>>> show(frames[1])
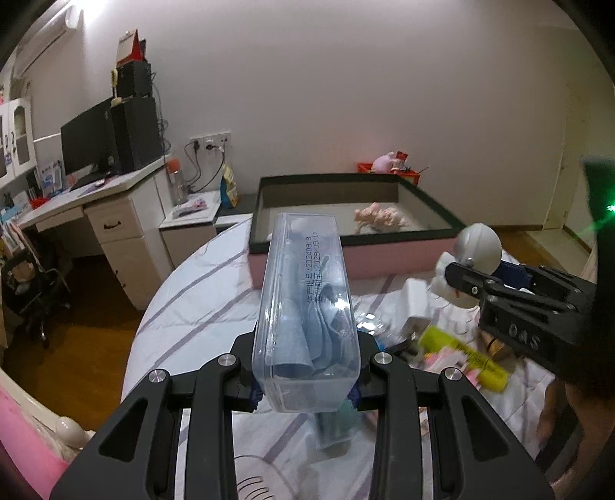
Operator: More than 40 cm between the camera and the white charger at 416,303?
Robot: No
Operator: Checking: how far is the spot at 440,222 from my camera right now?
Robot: Around 31.2 cm
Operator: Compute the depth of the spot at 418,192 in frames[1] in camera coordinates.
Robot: Around 36.8 cm
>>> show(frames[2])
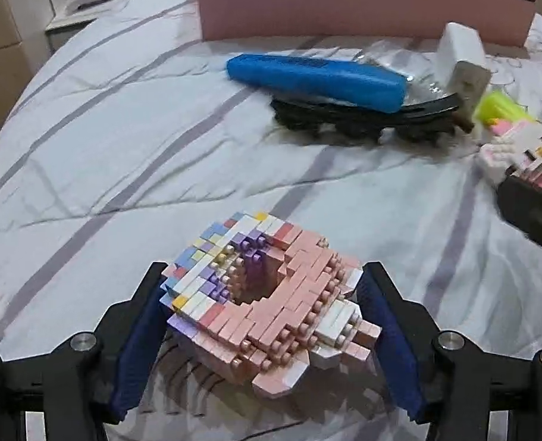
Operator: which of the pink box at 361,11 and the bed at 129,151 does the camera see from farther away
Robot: The pink box
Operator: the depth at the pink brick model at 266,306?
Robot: Around 9.0 cm
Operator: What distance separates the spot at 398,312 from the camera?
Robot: Around 8.7 cm
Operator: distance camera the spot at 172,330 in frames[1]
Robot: Around 20.6 cm
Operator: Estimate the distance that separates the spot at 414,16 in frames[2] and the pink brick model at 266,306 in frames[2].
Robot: Around 23.7 cm
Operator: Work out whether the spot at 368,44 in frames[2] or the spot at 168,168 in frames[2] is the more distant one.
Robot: The spot at 368,44 in frames[2]
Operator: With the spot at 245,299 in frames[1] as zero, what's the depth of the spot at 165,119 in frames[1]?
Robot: Around 78.3 cm
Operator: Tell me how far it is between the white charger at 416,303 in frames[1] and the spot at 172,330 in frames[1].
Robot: Around 23.6 cm
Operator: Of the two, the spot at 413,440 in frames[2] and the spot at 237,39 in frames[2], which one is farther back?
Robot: The spot at 237,39 in frames[2]
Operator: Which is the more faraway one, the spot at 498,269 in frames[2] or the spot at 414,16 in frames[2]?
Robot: The spot at 414,16 in frames[2]
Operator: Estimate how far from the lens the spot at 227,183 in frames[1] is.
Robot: Around 113.3 cm
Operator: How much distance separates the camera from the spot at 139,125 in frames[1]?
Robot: Around 81.7 cm
